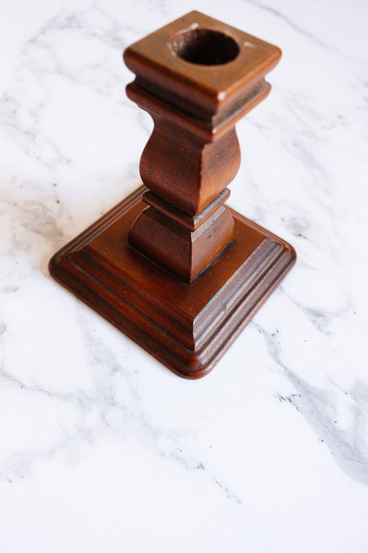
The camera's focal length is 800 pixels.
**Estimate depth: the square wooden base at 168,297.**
35.5 centimetres

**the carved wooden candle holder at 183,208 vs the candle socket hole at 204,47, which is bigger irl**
the carved wooden candle holder

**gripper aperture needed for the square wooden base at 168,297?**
9.9 centimetres

